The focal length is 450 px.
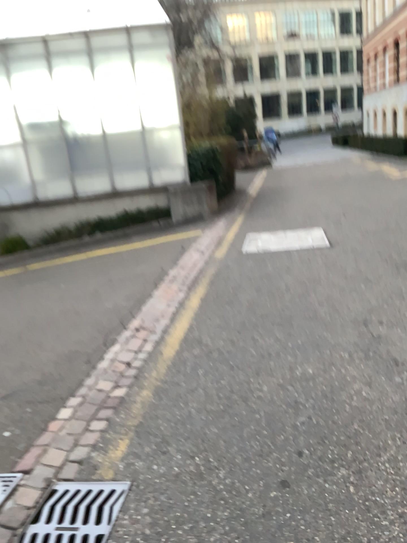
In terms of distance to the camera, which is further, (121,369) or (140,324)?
(140,324)

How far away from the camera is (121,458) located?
2.18m

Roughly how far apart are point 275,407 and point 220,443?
1.29 feet

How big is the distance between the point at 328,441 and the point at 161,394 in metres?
1.02

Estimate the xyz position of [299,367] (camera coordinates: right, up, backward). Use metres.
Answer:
(0.59, -0.62, -2.80)

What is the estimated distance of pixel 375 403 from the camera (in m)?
2.32

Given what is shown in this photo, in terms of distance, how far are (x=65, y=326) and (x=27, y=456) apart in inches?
72.8

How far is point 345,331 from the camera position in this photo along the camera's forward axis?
3.19 metres

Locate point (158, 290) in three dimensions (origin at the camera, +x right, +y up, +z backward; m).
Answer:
(-0.44, -0.25, -4.62)

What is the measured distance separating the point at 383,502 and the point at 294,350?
4.41 ft

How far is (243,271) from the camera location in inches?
191

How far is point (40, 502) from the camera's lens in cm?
197

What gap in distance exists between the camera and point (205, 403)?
8.34 ft

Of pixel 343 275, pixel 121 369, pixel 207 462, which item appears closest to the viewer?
pixel 207 462

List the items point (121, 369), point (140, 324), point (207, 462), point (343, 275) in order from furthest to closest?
point (343, 275)
point (140, 324)
point (121, 369)
point (207, 462)

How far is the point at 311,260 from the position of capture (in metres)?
4.91

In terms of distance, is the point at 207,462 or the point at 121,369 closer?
the point at 207,462

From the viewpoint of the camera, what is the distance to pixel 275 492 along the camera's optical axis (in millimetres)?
1845

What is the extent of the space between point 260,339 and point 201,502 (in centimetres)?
154

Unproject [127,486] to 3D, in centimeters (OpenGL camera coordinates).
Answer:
(-33, -97, -200)

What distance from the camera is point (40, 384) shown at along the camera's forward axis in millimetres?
3012

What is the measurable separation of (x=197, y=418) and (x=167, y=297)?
6.82 feet

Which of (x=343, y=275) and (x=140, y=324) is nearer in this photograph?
(x=140, y=324)
